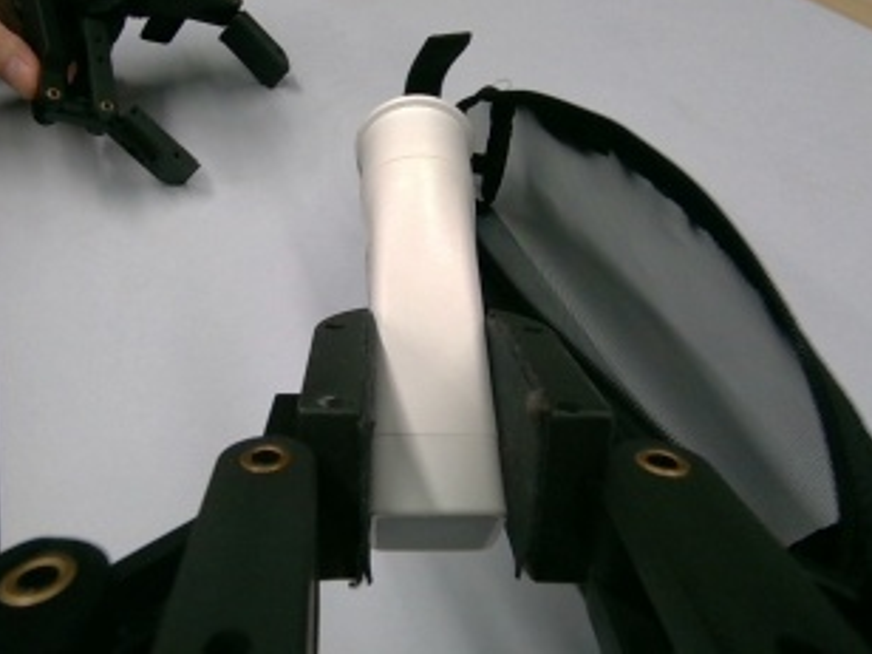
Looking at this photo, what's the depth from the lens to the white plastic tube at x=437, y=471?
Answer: 0.085 meters
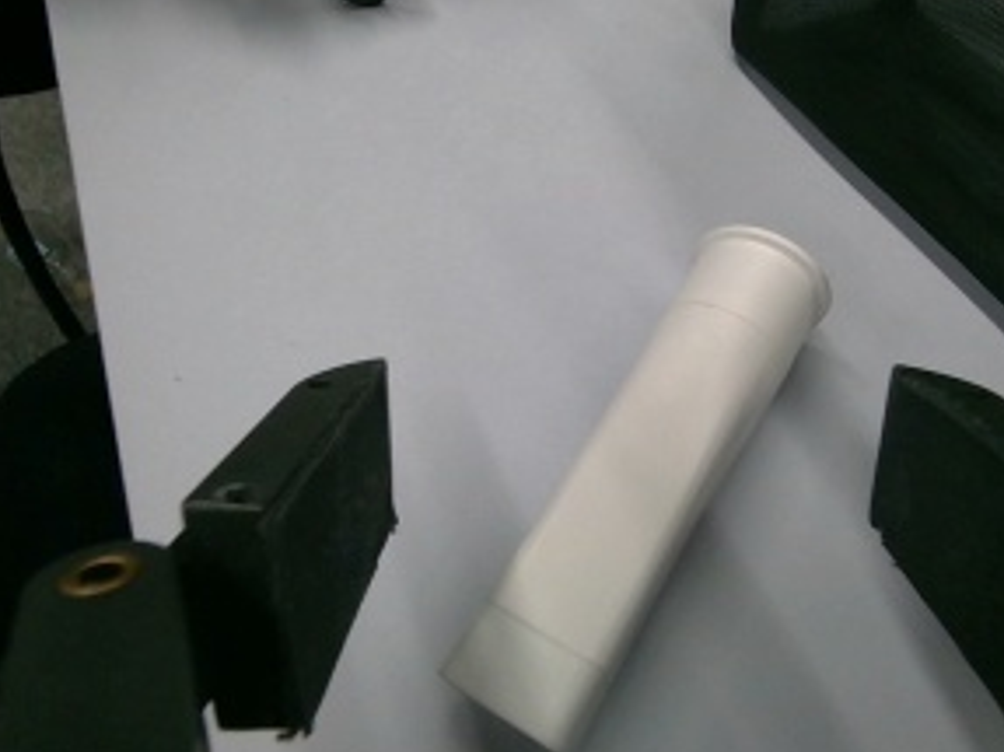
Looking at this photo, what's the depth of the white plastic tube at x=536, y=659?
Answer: 0.101 meters
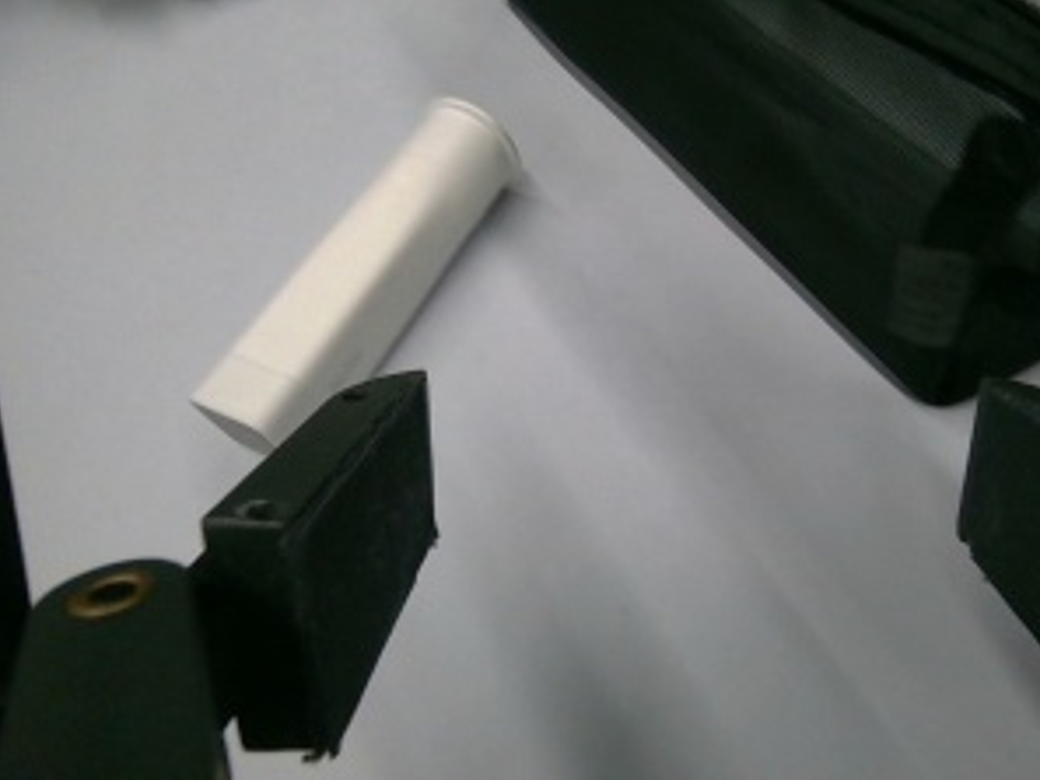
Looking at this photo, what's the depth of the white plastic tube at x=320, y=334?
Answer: 0.149 meters
